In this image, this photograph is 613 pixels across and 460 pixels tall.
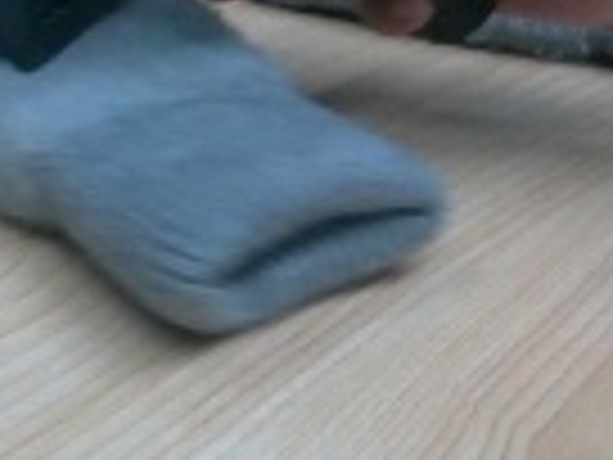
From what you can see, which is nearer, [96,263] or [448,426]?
[448,426]

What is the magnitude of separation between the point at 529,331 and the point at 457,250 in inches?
1.40

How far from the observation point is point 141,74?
0.255m

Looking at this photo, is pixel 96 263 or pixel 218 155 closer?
pixel 218 155

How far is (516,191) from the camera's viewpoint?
29.3cm

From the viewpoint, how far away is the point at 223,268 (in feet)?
0.663

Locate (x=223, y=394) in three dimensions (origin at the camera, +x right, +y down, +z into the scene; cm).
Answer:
(-1.8, 3.3, 20.1)

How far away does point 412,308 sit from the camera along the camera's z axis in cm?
23.6

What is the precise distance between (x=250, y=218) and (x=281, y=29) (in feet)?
0.690

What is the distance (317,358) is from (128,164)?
0.194ft

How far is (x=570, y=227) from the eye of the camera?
278 mm

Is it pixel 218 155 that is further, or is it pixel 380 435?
pixel 218 155

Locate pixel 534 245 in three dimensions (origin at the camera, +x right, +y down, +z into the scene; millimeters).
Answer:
(58, 4, 267)

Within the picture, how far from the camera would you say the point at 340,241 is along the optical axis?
0.226 metres

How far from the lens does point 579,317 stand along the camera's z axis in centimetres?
24.0

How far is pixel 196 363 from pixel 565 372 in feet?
0.258

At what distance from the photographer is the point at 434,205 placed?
23.6 centimetres

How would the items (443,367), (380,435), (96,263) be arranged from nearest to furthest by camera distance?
(380,435), (443,367), (96,263)

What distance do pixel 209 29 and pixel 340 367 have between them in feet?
0.376

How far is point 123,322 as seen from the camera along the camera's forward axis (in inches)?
8.61

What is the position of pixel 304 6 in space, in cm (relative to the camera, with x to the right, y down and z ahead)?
(-0.2, -9.5, 41.7)

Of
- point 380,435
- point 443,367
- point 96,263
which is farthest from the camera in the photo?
point 96,263

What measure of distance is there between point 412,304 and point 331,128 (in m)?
0.046
